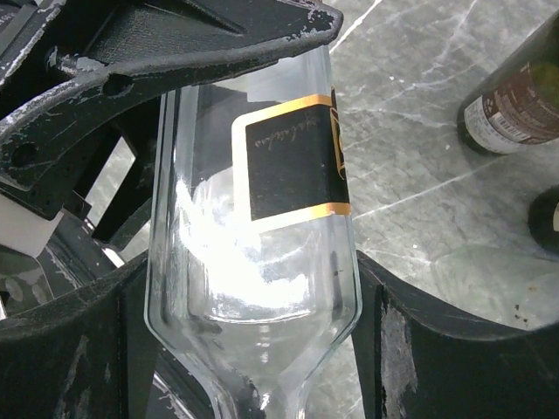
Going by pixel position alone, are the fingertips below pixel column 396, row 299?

no

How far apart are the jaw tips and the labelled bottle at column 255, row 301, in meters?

0.040

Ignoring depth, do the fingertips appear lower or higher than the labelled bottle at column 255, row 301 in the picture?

higher

